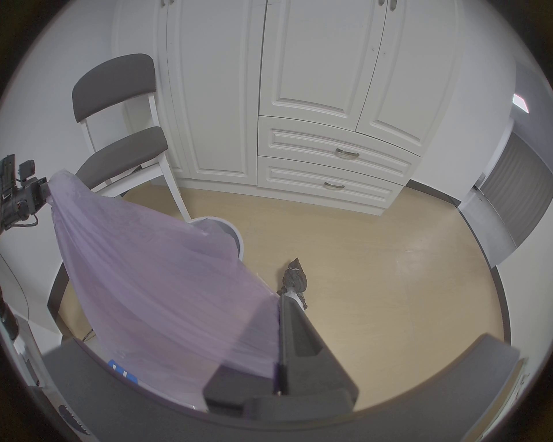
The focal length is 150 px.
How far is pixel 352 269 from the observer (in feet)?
2.000

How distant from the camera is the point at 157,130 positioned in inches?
16.63

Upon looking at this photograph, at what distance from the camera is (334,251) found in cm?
66.5

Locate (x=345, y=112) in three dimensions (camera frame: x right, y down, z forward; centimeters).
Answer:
(26.5, -42.2, 46.4)

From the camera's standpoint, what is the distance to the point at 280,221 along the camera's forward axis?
758mm

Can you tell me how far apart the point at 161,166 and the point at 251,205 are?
503 mm

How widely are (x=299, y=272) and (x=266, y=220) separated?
34.1cm

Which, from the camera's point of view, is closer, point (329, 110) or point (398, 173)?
point (329, 110)

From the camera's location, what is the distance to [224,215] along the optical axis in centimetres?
75.4

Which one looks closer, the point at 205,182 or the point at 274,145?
the point at 274,145

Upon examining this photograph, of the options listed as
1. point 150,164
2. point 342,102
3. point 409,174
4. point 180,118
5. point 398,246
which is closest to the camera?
point 150,164

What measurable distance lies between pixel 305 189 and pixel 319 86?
0.481m

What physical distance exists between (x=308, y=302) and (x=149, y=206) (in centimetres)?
101.1

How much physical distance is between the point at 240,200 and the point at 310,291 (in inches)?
23.34

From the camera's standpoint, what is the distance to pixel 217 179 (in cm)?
79.1

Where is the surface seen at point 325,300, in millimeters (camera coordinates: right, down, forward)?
(188, 302, 516)

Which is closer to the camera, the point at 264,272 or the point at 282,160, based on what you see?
the point at 264,272

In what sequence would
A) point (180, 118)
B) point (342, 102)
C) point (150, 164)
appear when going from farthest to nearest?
point (180, 118)
point (342, 102)
point (150, 164)

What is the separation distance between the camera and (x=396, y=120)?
0.432 metres

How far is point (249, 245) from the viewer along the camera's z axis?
2.131ft

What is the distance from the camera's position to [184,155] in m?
0.678

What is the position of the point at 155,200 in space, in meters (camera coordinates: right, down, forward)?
(-0.757, -0.135, 0.772)

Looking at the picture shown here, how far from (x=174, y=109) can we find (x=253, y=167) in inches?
18.65
